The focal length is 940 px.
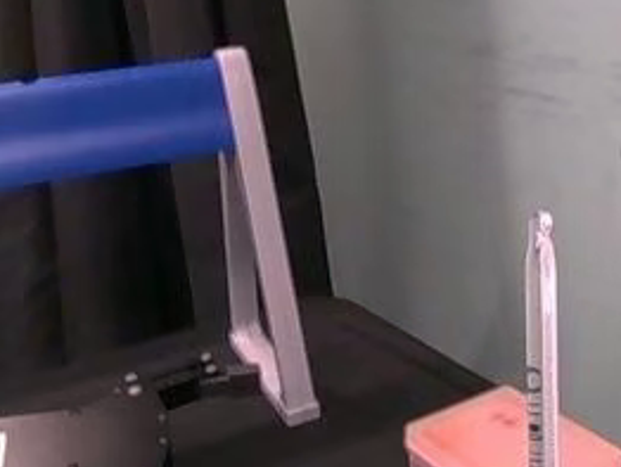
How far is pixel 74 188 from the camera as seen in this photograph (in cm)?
118.3

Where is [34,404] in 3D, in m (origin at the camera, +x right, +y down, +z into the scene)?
(-0.221, 0.139, 0.828)

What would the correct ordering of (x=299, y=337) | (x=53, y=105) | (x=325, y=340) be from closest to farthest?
(x=53, y=105) → (x=299, y=337) → (x=325, y=340)

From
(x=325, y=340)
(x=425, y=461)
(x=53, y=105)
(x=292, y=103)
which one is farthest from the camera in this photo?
(x=292, y=103)

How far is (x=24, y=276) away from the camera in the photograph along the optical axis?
126.1cm

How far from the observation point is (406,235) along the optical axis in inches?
54.91

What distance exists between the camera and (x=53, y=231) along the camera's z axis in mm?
1251

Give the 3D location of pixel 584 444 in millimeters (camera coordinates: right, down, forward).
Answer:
(162, 126, 544)

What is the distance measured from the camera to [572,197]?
1015 mm

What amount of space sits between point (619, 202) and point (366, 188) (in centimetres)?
58.3

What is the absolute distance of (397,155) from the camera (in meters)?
1.36

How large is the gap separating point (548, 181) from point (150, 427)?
0.67 metres

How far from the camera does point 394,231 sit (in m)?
1.42

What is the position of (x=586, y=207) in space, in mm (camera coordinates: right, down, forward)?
(303, -28, 997)

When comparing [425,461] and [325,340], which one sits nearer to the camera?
[425,461]

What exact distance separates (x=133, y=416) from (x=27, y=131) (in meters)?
0.24

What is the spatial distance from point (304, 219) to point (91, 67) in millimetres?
317

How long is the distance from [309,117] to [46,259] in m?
0.52

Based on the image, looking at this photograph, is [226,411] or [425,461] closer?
[425,461]

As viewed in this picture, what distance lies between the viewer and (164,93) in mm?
692

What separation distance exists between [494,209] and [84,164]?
61.9 centimetres

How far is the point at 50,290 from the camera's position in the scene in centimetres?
127.0

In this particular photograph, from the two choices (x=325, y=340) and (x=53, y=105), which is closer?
(x=53, y=105)
